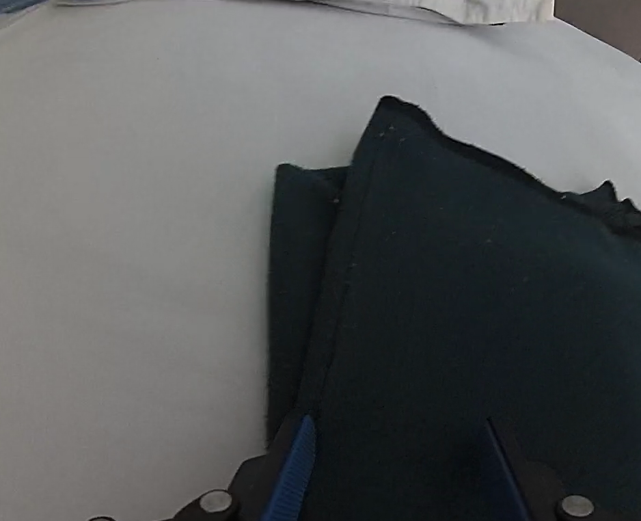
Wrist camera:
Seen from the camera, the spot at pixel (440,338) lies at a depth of 0.150 meters.
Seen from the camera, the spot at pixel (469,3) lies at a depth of 0.462 meters.
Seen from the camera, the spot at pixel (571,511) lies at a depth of 0.059 meters.
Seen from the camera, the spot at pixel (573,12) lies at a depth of 1.944 meters.
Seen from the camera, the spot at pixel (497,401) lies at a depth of 0.136 meters.
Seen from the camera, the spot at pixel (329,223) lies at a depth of 0.182 meters.
